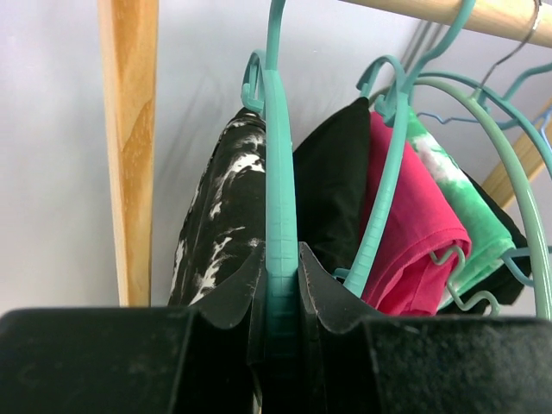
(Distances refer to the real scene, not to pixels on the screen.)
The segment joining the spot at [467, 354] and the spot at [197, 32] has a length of 38.3 centimeters.
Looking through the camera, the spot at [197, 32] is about 34.5 centimeters away.
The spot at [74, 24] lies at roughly 27.3 centimeters from the camera.
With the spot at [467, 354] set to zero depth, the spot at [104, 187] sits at 36.4 centimeters.
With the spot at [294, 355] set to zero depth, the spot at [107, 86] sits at 5.3 centimeters.
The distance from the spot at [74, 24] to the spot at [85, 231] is 24.3 centimeters.
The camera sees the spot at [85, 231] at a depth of 41.8 centimeters.
